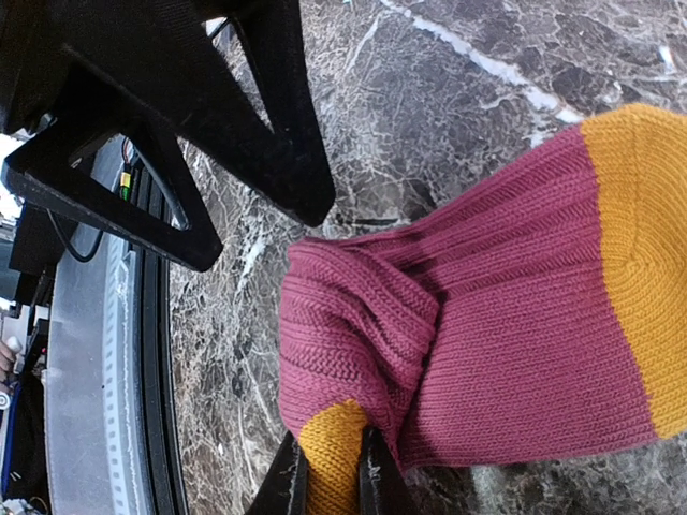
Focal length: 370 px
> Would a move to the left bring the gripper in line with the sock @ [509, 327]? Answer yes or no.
No.
